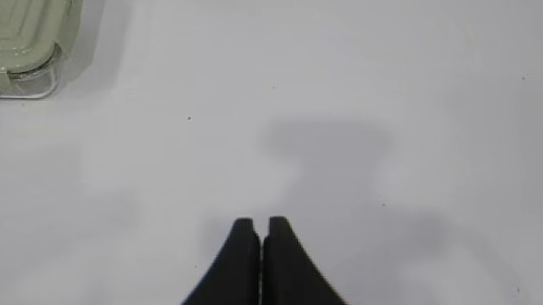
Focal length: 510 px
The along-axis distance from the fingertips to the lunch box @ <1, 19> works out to 30.4 cm.
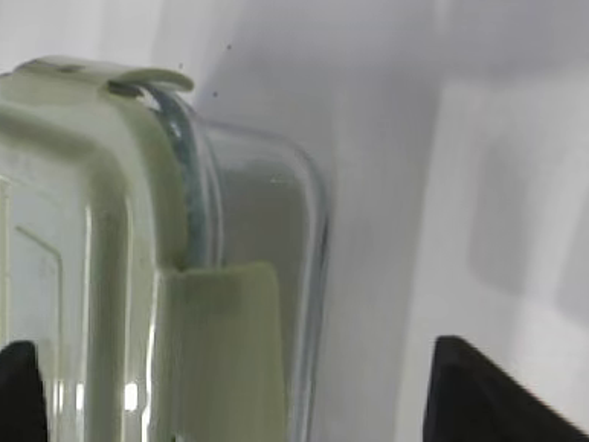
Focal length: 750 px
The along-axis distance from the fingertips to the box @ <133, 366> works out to 2.0 cm.
